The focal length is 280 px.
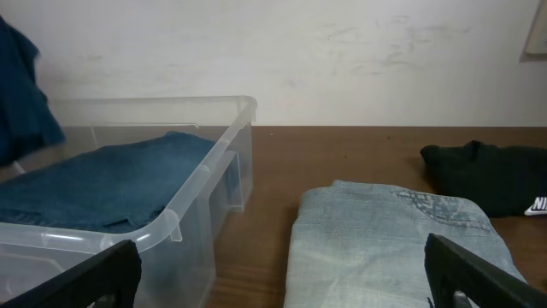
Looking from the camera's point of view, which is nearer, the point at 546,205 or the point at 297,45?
the point at 546,205

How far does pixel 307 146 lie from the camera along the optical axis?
547 millimetres

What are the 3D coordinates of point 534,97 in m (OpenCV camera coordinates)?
(0.503, -0.106, 0.525)

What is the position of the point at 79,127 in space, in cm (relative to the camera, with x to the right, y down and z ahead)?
(-32.5, -4.2, 46.5)

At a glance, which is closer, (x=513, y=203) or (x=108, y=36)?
(x=513, y=203)

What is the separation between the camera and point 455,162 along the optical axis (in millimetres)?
400

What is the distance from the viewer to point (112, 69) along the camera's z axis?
25.47 inches

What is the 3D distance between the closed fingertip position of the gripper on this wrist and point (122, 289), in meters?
0.048

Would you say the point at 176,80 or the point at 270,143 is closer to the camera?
the point at 270,143

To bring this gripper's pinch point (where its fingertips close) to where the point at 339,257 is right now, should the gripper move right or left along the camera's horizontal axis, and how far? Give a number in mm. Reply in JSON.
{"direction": "right", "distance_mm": 64}

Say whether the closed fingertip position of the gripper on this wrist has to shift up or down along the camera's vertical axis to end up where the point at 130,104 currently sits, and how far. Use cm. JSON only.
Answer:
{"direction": "up", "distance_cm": 11.1}

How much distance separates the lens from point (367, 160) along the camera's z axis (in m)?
0.485

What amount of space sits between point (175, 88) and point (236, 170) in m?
0.379

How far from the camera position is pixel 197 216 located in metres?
0.246

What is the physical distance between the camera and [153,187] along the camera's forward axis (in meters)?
0.327

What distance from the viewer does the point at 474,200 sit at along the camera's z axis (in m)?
0.338

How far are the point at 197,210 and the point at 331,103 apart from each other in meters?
0.433

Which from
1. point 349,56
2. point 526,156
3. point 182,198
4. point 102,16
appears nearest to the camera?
point 182,198

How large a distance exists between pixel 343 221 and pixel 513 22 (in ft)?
1.620

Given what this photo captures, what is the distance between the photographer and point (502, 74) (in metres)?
0.515

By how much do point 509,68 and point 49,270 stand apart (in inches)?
28.53

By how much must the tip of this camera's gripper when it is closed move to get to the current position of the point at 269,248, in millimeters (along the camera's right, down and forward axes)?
(-1, 78, 232)

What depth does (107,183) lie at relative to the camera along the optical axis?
0.347 metres

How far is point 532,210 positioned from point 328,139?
1.061 ft

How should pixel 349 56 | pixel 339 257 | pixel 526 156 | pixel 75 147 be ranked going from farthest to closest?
1. pixel 349 56
2. pixel 75 147
3. pixel 526 156
4. pixel 339 257

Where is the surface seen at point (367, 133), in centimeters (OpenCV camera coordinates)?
(20.2, -4.2, 58.2)

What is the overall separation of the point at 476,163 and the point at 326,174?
8.30 inches
